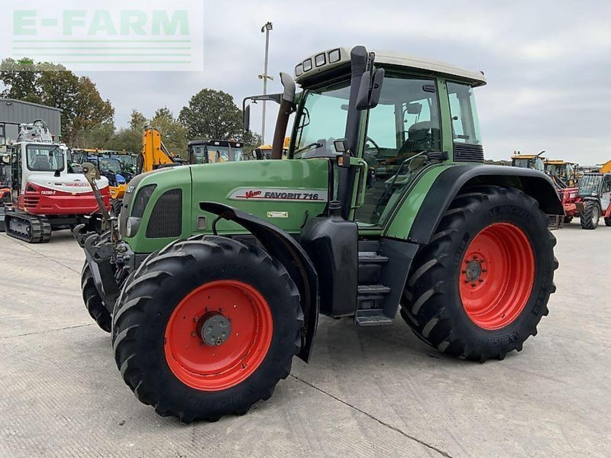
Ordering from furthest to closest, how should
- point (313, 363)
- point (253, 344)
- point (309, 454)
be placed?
point (313, 363) → point (253, 344) → point (309, 454)

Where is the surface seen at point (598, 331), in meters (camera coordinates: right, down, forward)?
(2.81, 0.99, 4.98)

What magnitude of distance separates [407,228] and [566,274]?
5530 mm

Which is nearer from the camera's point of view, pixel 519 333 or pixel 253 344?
pixel 253 344

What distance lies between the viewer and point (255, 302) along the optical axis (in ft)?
10.5

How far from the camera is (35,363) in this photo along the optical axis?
401 centimetres

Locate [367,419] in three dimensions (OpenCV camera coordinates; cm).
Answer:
(37, 114, 312)

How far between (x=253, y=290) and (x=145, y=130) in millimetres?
12204

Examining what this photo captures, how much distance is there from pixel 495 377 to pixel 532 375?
0.97 ft

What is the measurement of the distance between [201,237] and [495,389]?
224 centimetres

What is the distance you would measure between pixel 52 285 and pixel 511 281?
18.4 feet

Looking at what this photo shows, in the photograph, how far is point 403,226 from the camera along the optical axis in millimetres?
3869

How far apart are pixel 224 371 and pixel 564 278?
6.34 metres

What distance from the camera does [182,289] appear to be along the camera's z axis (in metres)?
2.91

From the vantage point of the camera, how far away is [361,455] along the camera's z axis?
2.73m

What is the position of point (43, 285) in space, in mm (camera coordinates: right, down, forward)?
(-3446, 738, 6848)

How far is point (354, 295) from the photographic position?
11.9ft

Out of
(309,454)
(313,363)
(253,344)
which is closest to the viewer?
(309,454)

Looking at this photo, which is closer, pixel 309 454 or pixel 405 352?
pixel 309 454

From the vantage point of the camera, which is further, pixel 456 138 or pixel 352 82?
pixel 456 138

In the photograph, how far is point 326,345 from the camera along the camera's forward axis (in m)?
4.46

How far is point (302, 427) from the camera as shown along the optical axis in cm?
301

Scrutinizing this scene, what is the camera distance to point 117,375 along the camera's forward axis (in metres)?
3.76
